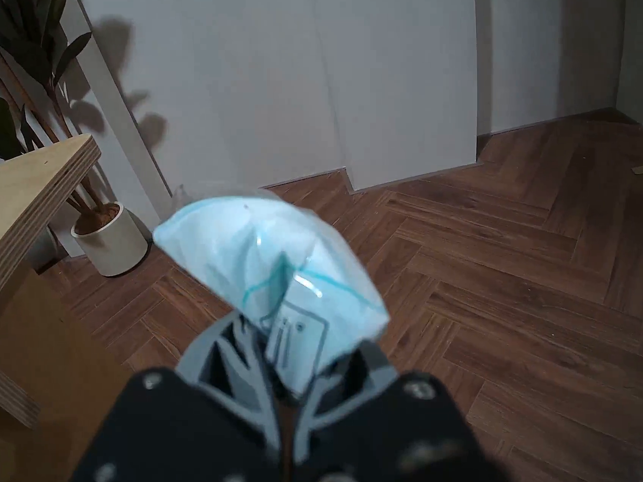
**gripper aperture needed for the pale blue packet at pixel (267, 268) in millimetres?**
35mm

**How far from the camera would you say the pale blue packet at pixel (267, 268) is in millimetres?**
99mm

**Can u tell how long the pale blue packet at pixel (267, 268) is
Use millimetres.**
59mm

